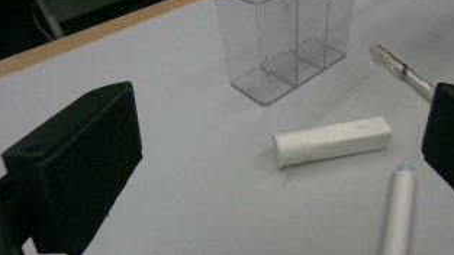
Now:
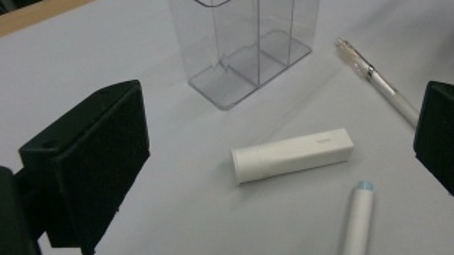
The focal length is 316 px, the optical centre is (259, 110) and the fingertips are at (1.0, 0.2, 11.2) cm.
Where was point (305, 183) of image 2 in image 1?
[345, 167]
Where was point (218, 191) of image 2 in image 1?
[260, 175]
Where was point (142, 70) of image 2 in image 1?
[188, 74]
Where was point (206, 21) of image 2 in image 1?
[251, 18]
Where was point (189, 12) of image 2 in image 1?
[235, 12]
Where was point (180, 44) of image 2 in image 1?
[225, 46]
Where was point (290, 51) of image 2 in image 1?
[326, 56]
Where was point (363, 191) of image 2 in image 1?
[404, 172]
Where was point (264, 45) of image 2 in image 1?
[301, 51]
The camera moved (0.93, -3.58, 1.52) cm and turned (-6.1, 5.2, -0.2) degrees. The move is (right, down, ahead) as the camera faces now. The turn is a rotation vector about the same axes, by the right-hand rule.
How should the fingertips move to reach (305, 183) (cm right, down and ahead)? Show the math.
In image 1: (345, 167)
Lens distortion: small
Without the rotation = (345, 167) rotated by (6.1, -5.2, 0.2) degrees = (314, 132)
Shift in y = 132 - 183 = -51 px
Pixels from centre = 132 - 110 = 22 px
Depth = (focal length · move down - pixels from centre · move ahead) / shift = (316 · (-3.58) - 22 · 1.52) / (-51) = (-1131.28 - 33.44) / (-51) = -1164.72 / (-51) = 22.8 cm
Right of the camera = (x - centre x) · depth / focal length = (305 - 259) · 22.8 / 316 = 3.3 cm
Down from the camera = (y - centre y) · depth / focal length = (183 - 110) · 22.8 / 316 = 5.3 cm
From the fingertips = (right, down, depth) - fingertips = (3.3, 5.3, 22.8) - (1.0, 0.2, 11.2) = (2.3, 5.1, 11.6) cm
Between the fingers? no
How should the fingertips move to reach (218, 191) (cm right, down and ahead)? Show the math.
In image 1: (260, 175)
Lens distortion: small
Without the rotation = (260, 175) rotated by (6.1, -5.2, 0.2) degrees = (231, 141)
Shift in y = 141 - 191 = -50 px
Pixels from centre = 141 - 110 = 31 px
Depth = (focal length · move down - pixels from centre · move ahead) / shift = (316 · (-3.58) - 31 · 1.52) / (-50) = (-1131.28 - 47.12) / (-50) = -1178.4 / (-50) = 23.6 cm
Right of the camera = (x - centre x) · depth / focal length = (218 - 259) · 23.6 / 316 = -3.1 cm
Down from the camera = (y - centre y) · depth / focal length = (191 - 110) · 23.6 / 316 = 6.0 cm
From the fingertips = (right, down, depth) - fingertips = (-3.1, 6.0, 23.6) - (1.0, 0.2, 11.2) = (-4.1, 5.8, 12.4) cm
Between the fingers? no
